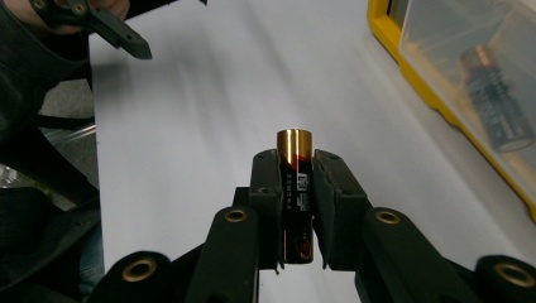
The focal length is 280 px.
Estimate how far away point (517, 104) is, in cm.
18.1
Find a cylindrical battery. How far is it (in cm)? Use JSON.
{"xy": [295, 142], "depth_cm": 9.5}
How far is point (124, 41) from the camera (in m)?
0.189
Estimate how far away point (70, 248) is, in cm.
33.4
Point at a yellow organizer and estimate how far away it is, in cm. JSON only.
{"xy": [458, 42], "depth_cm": 20.5}
